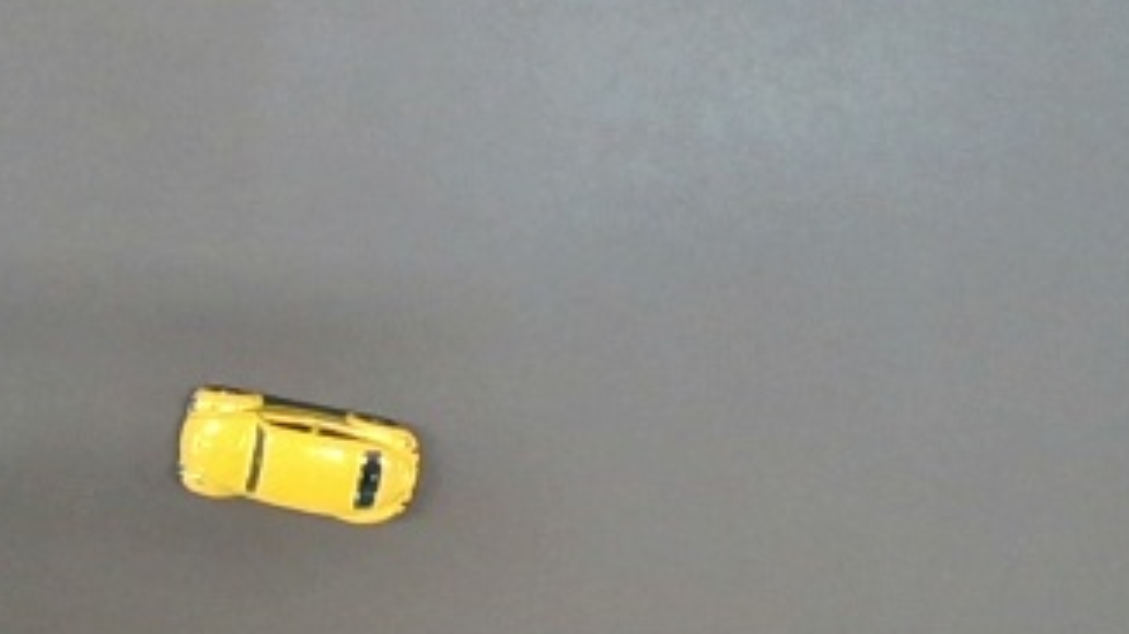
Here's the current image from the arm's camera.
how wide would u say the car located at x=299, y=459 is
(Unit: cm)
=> The breadth of the car located at x=299, y=459 is about 4.5 centimeters.
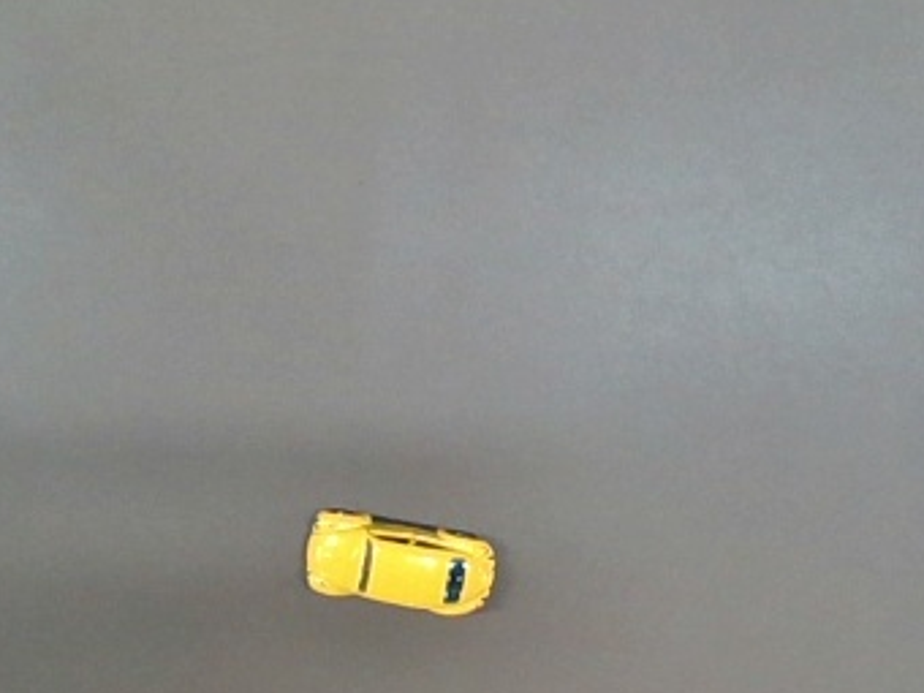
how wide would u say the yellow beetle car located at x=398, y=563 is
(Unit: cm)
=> The breadth of the yellow beetle car located at x=398, y=563 is about 4.5 centimeters.
